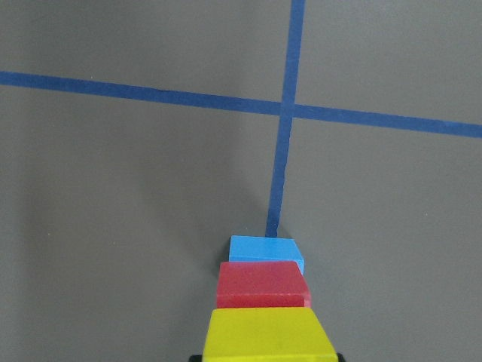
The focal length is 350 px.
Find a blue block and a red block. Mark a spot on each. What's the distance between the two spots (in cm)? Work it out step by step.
Blue block: pixel (246, 248), depth ≈ 25.2 cm
Red block: pixel (248, 284), depth ≈ 19.3 cm
Difference across the image ≈ 0.9 cm
Depth difference = 25.2 - 19.3 = 5.9 cm
Distance = √(difference across the image² + depth difference²) = √(0.9² + 5.9²) = 6.0 cm
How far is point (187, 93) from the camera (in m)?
0.26
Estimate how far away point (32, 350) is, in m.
0.29
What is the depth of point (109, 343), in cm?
29.0
